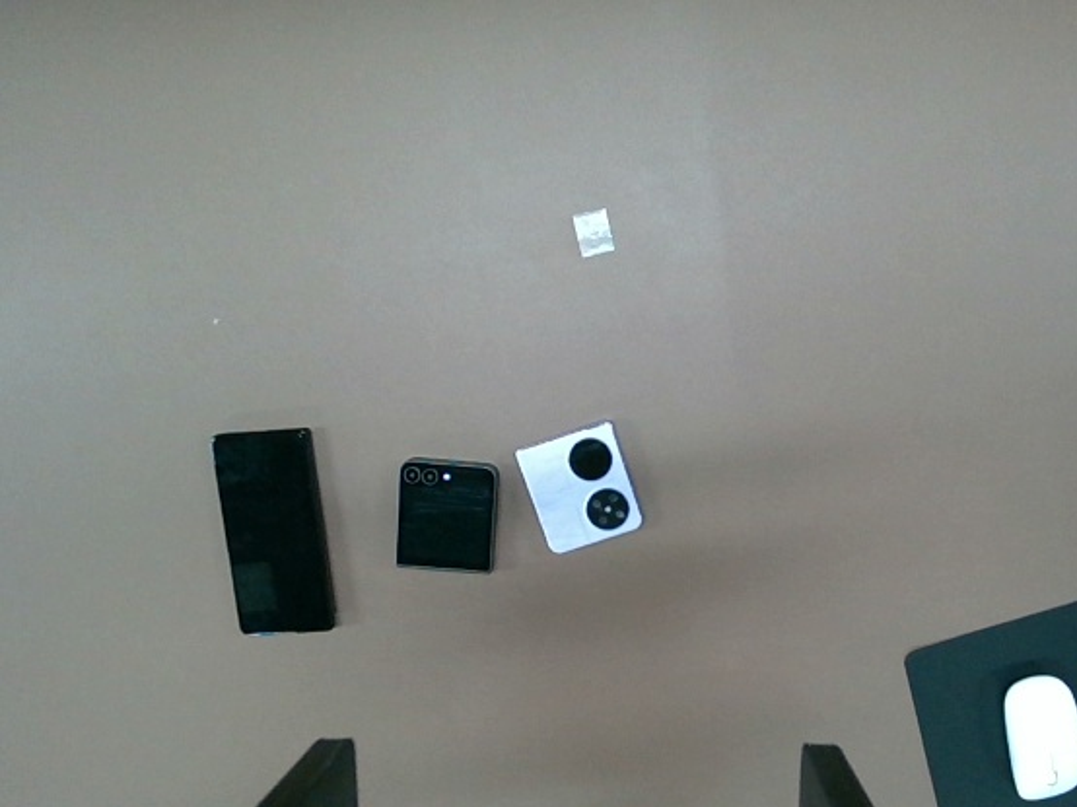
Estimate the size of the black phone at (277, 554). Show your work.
Real size ≈ 15.3 cm
Edge pixels: (260, 432), (288, 631)
Size in pixels = √((288 - 260)² + (631 - 432)²) = 201 px
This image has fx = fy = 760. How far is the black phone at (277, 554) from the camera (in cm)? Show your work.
Depth = focal length · real size / size in pixels = 760 · 15.3 / 201 = 57.9 cm
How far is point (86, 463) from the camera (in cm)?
55.7
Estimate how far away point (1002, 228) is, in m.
0.544
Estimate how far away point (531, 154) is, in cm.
52.3
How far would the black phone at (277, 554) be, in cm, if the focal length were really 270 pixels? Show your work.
Depth = focal length · real size / size in pixels = 270 · 15.3 / 201 = 20.6 cm
